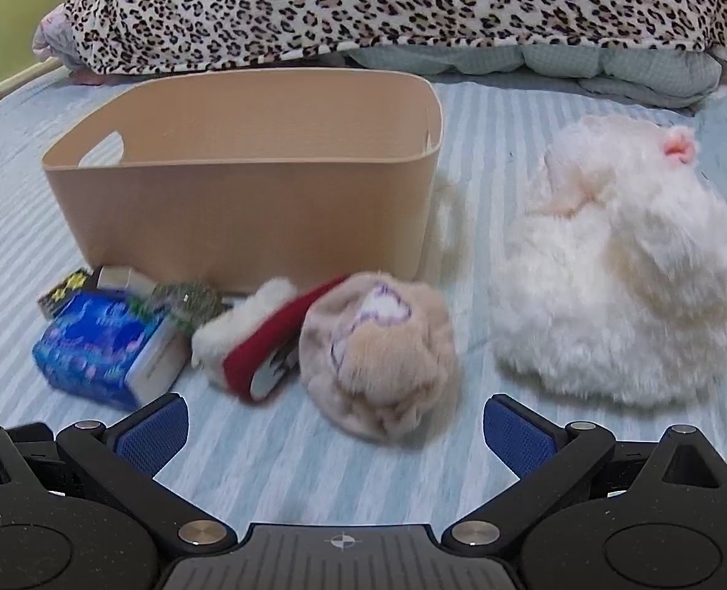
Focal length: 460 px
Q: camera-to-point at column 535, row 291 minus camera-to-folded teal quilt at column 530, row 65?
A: about -18.7 inches
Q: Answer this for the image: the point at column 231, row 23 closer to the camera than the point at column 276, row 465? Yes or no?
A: no
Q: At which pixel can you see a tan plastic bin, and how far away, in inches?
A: column 245, row 203, 10.5 inches
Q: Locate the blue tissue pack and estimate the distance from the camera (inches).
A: column 103, row 345, 9.8 inches
